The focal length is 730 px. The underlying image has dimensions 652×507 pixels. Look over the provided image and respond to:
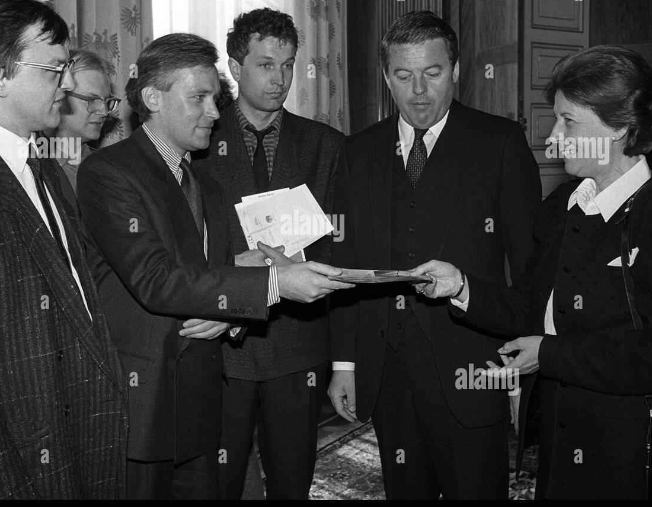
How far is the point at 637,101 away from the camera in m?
1.92

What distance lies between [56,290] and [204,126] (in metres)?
0.88

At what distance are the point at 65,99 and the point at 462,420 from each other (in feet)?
6.68

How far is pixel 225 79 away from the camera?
3.45 m

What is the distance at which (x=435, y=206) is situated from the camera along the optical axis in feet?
7.79

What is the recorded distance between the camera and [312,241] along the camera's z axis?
8.51 ft

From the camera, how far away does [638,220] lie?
1833mm

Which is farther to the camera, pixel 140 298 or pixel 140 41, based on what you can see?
pixel 140 41

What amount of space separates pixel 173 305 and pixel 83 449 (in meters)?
0.48

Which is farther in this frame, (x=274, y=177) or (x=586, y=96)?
(x=274, y=177)

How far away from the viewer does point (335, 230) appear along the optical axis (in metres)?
2.59

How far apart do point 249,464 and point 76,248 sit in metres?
1.55

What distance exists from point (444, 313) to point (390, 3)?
461 centimetres

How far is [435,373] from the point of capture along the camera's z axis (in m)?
2.34

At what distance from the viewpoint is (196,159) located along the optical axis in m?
2.77

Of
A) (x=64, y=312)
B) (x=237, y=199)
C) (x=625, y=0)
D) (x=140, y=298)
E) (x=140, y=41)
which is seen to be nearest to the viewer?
(x=64, y=312)

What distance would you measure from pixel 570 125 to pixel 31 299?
147 centimetres

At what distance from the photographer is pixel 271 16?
285 centimetres

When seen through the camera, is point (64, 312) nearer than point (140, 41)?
Yes

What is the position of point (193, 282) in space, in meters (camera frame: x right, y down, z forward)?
(-0.40, 0.09, 2.17)

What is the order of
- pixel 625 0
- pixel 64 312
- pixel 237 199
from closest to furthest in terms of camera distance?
pixel 64 312 < pixel 237 199 < pixel 625 0

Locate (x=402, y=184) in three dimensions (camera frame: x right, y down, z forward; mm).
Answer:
(258, -232, 2447)

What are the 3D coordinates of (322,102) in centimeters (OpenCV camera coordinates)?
(-3, -126, 607)
